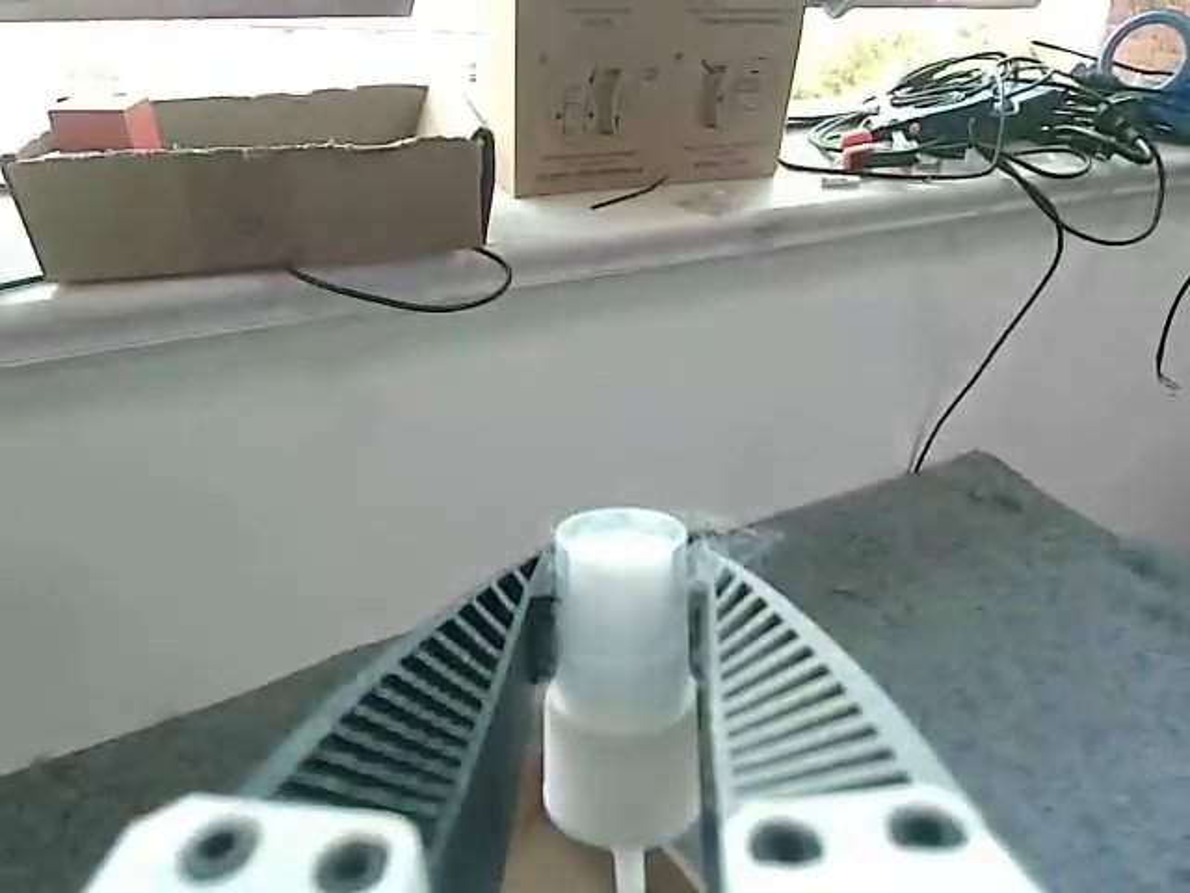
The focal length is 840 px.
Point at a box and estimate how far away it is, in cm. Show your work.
Pixel: (328, 177)
Opposite edges: (15, 200), (483, 166)
Apparent size = sqrt((483 - 15)^2 + (200 - 166)^2) = 469 px
True size ≈ 18.2 cm
Depth = focal length * true size / apparent size = 840 * 18.2 / 469 = 32.6 cm
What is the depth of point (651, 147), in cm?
48.8
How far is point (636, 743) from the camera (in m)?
0.134
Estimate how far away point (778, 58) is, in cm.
49.0
